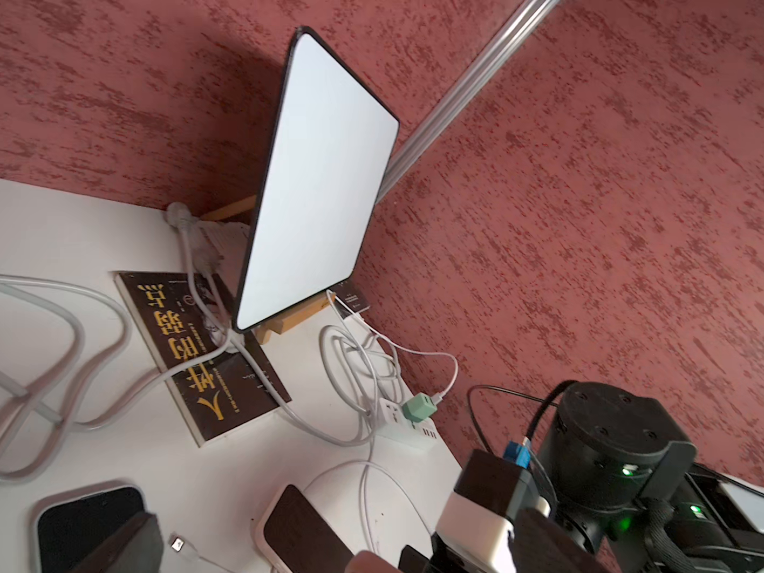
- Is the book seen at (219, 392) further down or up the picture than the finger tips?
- up
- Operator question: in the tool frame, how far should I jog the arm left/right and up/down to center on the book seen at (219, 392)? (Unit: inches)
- 5 in left, 7 in down
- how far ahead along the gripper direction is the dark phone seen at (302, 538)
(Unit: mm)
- ~179 mm
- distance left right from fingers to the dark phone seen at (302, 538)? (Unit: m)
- 0.03 m left
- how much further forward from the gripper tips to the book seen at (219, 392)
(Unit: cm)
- ~27 cm
